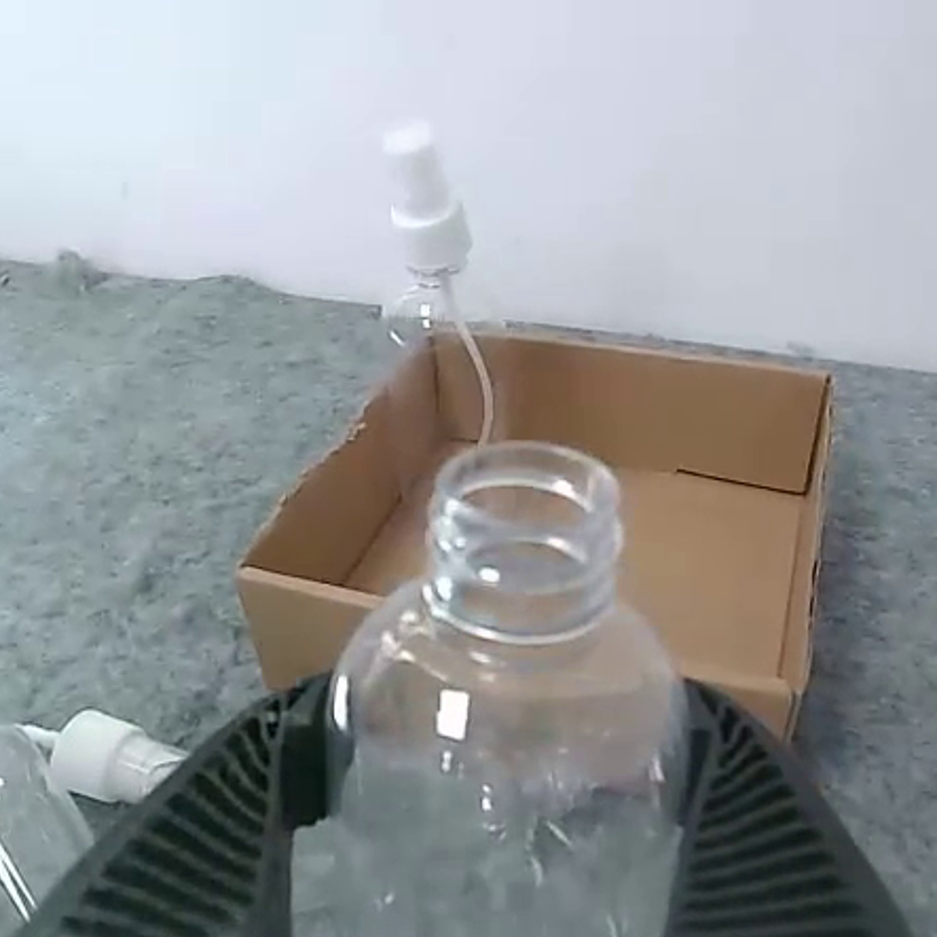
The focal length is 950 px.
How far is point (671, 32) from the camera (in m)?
0.394
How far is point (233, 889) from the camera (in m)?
0.089
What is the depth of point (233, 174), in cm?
50.7
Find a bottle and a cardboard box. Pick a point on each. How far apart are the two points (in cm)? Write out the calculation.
Bottle: at (510, 703), depth ~ 11.2 cm
Cardboard box: at (711, 445), depth ~ 37.6 cm
Gap across the image ~ 9.8 cm
Depth gap = 37.6 - 11.2 = 26.4 cm
Total distance = sqrt(gap across the image**2 + depth gap**2) = sqrt(9.8**2 + 26.4**2) = 28.2 cm
